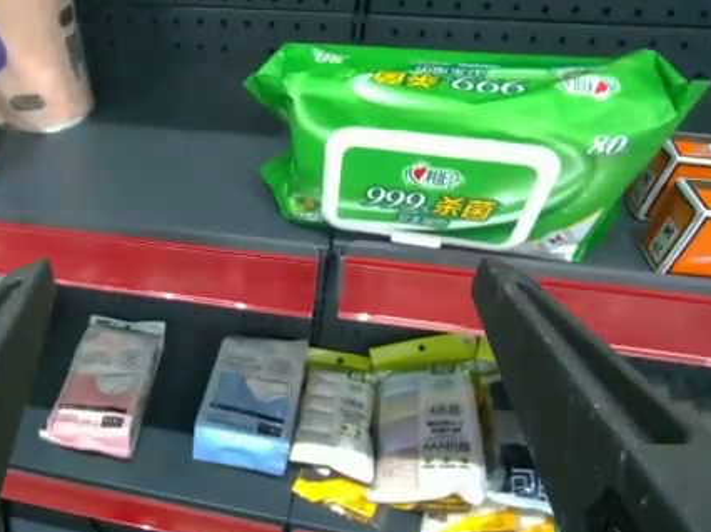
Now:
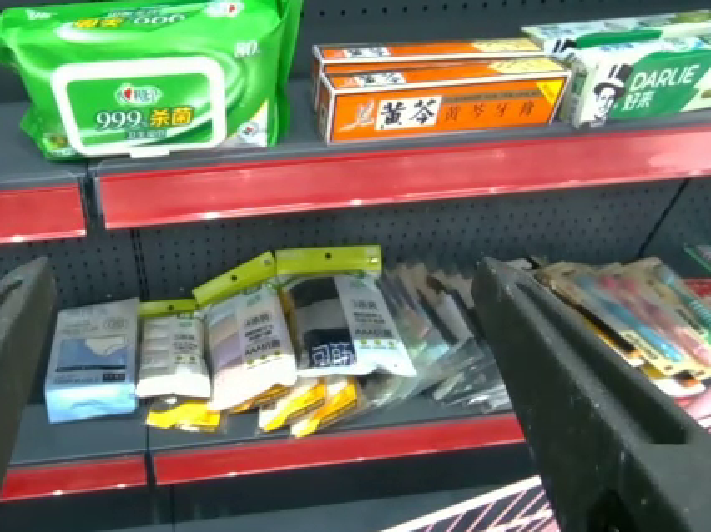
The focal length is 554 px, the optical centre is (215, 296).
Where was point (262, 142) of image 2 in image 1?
[568, 255]
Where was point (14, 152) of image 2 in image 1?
[247, 201]
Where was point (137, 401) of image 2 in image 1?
[288, 463]
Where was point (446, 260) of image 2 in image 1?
[698, 387]
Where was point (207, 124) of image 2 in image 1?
[508, 224]
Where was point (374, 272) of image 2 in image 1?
hidden
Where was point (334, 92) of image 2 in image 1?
[705, 212]
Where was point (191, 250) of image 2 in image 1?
hidden
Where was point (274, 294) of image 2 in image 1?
[469, 382]
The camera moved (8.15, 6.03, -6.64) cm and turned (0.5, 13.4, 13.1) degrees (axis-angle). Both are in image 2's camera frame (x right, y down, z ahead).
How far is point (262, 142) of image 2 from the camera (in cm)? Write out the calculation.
Same point in image 1: (568, 255)
Lens distortion: small
Without the rotation = (568, 255) rotated by (-0.5, -13.4, -13.1) degrees = (392, 207)
Parallax in x = 392 − 262 = 130 px
Pixels from centre = 392 − 215 = 177 px
Depth = (focal length × move right − pixels from centre × move ahead) / parallax = (554 × 8.15 − 177 × (-6.64)) / 130 = (4515.1 − (-1175.28)) / 130 = 5690.38 / 130 = 43.8 cm
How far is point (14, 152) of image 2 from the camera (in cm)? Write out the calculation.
Same point in image 1: (247, 201)
Lens distortion: small
Without the rotation = (247, 201) rotated by (-0.5, -13.4, -13.1) degrees = (95, 214)
Parallax in x = 95 − 14 = 81 px
Pixels from centre = 95 − 215 = -120 px
Depth = (focal length × move right − pixels from centre × move ahead) / parallax = (554 × 8.15 − (-120) × (-6.64)) / 81 = (4515.1 − 796.8) / 81 = 3718.3 / 81 = 45.9 cm
